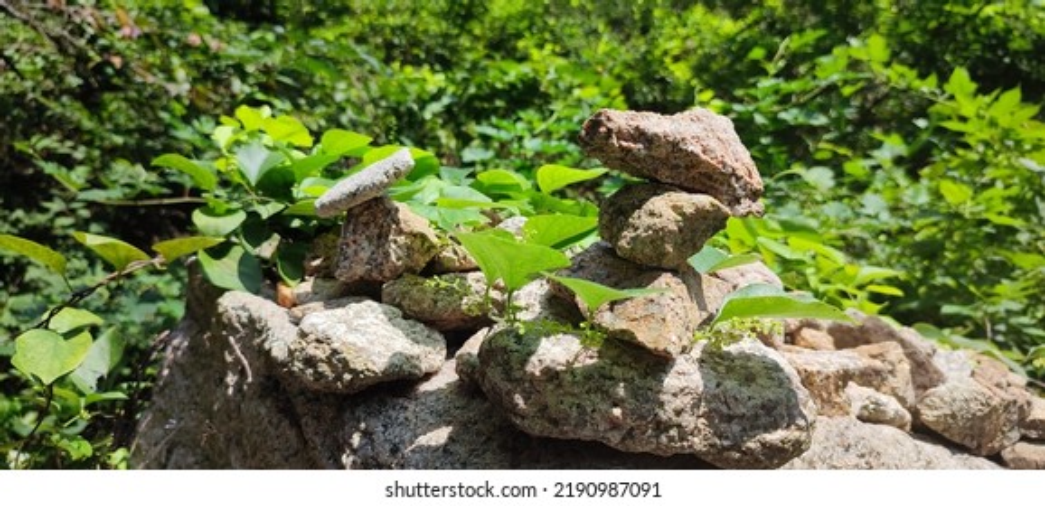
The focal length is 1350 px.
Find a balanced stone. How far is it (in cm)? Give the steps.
Position in the image: (678, 152)
Edge pixels: (584, 123), (760, 179)
Size in pixels = sqrt((760 - 584)**2 + (179 - 123)**2) = 185 px
Physical size ~ 17.9 cm
Depth = focal length * physical size / size in pixels = 1350 * 17.9 / 185 = 130.6 cm
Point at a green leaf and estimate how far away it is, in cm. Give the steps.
Position in the image: (774, 306)
Edge pixels: (724, 304), (850, 318)
Size in pixels = sqrt((850 - 724)**2 + (318 - 304)**2) = 127 px
Physical size ~ 12.1 cm
Depth = focal length * physical size / size in pixels = 1350 * 12.1 / 127 = 128.6 cm
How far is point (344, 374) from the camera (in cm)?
132.8
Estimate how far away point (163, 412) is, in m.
1.75
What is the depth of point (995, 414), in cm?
149.0
